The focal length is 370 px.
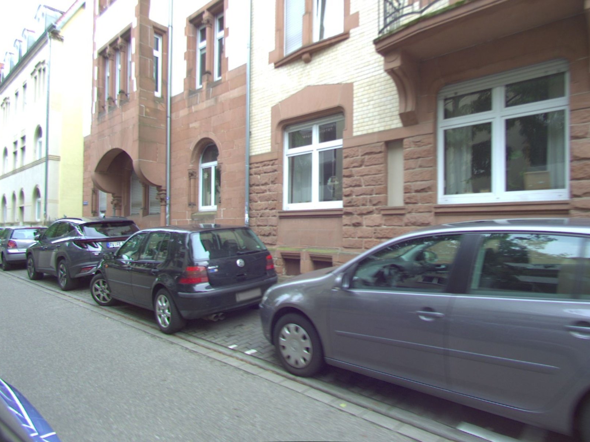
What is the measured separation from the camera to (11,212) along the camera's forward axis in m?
27.8

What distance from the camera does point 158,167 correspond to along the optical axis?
1197cm

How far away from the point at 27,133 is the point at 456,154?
92.4ft

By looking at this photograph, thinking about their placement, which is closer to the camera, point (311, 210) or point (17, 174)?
point (311, 210)

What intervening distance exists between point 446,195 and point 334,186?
2821 millimetres

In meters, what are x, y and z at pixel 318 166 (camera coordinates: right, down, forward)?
(0.54, -1.18, 8.19)

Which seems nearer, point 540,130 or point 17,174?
point 540,130

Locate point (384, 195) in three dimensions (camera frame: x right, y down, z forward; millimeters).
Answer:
(1668, -455, 6727)

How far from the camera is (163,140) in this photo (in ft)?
39.6

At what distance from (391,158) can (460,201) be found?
1518mm

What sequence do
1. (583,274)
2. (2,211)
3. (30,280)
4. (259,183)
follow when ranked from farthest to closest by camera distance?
(2,211) > (30,280) > (259,183) > (583,274)

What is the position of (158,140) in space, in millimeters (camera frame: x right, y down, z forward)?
(-4355, -2493, 11944)

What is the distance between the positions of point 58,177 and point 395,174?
21683 mm

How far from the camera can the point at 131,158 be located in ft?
46.9

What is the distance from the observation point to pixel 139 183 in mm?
14286

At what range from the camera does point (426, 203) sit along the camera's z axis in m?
6.20

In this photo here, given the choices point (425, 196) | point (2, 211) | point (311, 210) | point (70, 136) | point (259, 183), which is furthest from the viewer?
point (2, 211)

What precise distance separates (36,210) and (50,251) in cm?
1818

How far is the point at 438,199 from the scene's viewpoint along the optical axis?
241 inches

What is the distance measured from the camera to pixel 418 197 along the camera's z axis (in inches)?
246

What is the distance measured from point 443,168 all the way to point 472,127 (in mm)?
958

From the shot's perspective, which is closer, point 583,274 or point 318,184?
point 583,274

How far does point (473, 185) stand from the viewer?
6313 mm
